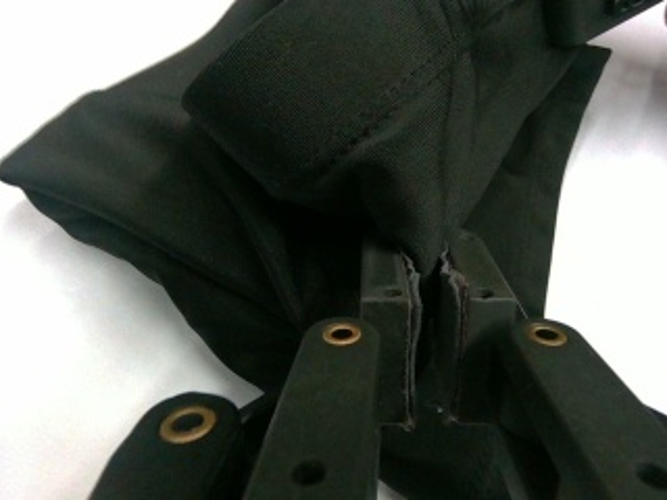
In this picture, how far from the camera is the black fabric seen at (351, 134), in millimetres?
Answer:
88 millimetres.
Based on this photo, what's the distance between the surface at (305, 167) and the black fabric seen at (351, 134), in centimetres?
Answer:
1.1 centimetres.
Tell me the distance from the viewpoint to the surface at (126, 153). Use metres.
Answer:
0.130 metres.
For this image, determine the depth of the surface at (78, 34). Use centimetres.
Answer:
19.1 centimetres.
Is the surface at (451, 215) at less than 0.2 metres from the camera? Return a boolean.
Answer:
True
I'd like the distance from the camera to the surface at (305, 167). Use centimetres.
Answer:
8.9 centimetres.
